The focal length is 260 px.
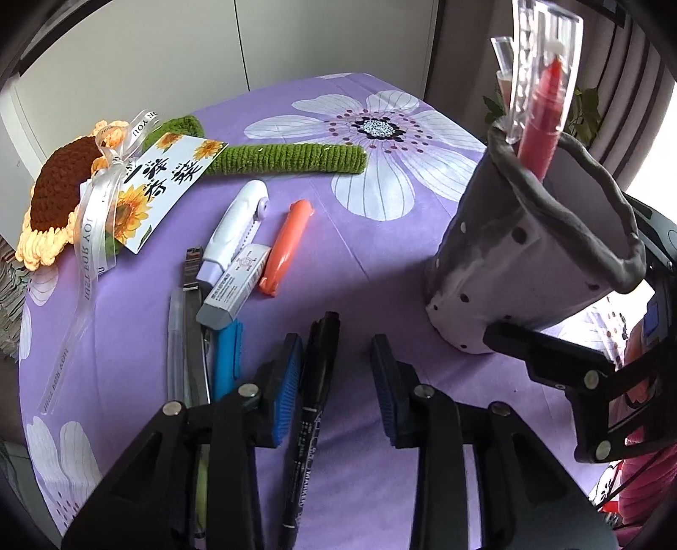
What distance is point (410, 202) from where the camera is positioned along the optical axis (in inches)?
6.94

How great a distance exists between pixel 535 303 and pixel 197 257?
0.166 metres

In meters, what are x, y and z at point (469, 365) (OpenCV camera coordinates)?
(0.068, 0.047, 0.119)

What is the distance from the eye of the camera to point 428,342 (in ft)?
0.414

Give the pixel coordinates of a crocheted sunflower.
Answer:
(59, 190)

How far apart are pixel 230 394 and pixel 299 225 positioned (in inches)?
4.16

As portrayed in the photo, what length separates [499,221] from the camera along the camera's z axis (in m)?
0.062

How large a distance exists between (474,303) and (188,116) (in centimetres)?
31.4

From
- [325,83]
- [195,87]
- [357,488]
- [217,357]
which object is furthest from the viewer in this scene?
[195,87]

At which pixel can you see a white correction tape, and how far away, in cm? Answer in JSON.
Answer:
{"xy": [237, 228], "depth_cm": 13.8}

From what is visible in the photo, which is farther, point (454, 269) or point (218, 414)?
point (454, 269)

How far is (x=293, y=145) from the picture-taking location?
176 mm

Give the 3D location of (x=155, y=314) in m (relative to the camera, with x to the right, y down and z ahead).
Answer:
(-0.115, 0.024, 0.131)

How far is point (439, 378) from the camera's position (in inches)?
4.58

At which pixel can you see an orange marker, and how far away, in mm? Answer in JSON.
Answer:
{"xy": [287, 247], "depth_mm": 144}

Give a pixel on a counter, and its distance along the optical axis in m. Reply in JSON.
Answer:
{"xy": [380, 254], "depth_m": 0.153}

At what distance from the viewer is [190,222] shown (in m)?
0.167

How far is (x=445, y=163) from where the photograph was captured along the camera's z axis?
0.203 metres

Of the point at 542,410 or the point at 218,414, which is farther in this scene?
the point at 542,410

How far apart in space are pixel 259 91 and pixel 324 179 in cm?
24.9

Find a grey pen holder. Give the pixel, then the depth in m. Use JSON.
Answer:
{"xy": [528, 270], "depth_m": 0.059}

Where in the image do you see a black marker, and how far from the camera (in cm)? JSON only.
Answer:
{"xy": [313, 406], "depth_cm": 10.2}

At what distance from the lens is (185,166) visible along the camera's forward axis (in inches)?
6.28
